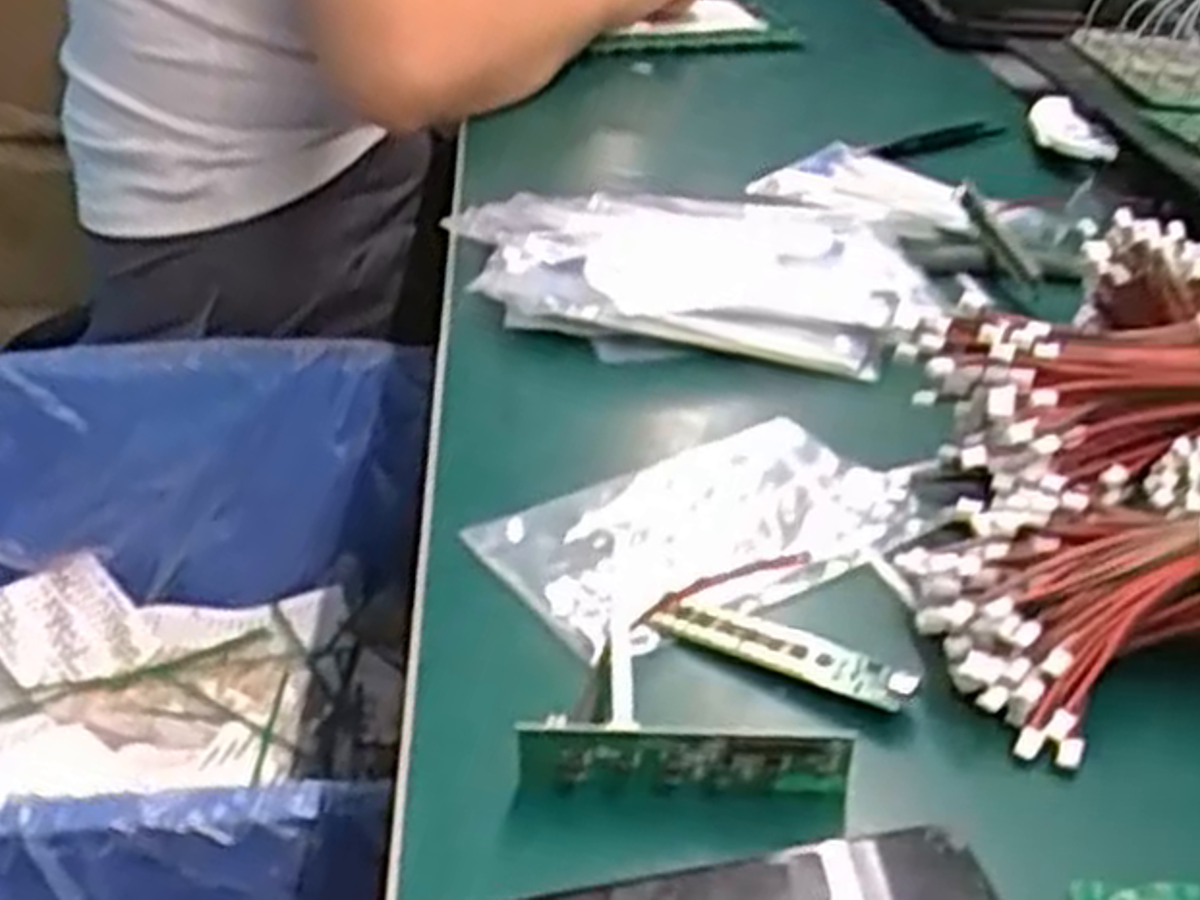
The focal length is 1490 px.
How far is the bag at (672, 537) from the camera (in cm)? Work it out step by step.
Edge pixels: (527, 608), (913, 466)
True size: about 13.3 cm
Size in pixels = sqrt((913 - 527)^2 + (608 - 466)^2) = 411 px
Distance = focal length * true size / size in pixels = 1490 * 13.3 / 411 = 48.2 cm
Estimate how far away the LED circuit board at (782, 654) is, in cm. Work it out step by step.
Edge pixels: (668, 608), (911, 695)
True size: about 7.3 cm
Size in pixels = sqrt((911 - 668)^2 + (695 - 608)^2) = 258 px
Distance = focal length * true size / size in pixels = 1490 * 7.3 / 258 = 42.2 cm
